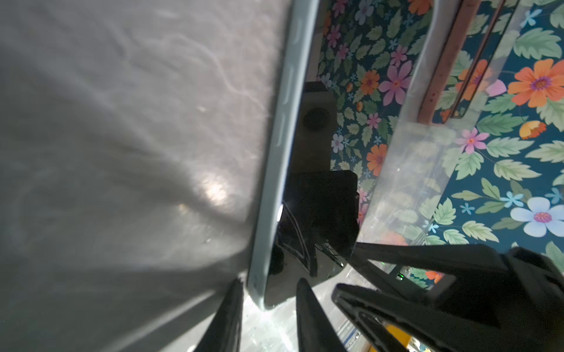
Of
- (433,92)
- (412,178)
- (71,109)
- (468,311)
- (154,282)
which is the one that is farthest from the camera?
(412,178)

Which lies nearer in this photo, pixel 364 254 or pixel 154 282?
pixel 154 282

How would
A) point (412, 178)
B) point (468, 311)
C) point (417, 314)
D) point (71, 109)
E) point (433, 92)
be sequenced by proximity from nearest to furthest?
point (71, 109), point (417, 314), point (468, 311), point (433, 92), point (412, 178)

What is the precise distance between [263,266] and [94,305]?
58 millimetres

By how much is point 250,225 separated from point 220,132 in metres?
0.042

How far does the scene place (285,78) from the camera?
0.070 metres

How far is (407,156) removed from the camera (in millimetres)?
201

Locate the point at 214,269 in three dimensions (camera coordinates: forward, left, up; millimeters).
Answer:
(82, 23, -36)

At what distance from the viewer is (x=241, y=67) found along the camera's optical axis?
2.29 inches

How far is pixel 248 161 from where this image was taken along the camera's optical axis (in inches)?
2.88

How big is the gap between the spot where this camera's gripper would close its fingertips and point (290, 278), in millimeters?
14

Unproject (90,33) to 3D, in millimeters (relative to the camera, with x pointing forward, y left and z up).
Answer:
(38, 35, 26)

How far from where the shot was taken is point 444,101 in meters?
0.179

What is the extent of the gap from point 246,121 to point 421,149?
246mm

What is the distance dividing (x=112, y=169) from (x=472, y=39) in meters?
0.259

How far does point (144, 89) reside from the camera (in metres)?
0.046

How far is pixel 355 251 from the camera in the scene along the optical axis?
0.450 ft

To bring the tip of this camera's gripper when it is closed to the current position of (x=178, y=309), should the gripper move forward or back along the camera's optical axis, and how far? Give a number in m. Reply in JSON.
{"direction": "back", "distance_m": 0.017}

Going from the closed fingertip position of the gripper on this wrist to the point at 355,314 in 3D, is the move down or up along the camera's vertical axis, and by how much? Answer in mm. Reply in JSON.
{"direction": "down", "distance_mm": 26}

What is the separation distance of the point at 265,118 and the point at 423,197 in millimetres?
409

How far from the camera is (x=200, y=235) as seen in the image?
0.234ft

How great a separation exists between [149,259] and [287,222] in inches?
2.17

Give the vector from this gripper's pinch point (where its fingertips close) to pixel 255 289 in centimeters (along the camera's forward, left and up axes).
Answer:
(0.1, 0.6, 0.0)

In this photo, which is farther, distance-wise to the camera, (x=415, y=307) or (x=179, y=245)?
(x=415, y=307)

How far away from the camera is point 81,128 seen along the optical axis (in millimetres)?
42

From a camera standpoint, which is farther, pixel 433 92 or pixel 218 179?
pixel 433 92

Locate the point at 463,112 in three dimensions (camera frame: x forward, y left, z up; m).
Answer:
(0.253, -0.250, 0.079)
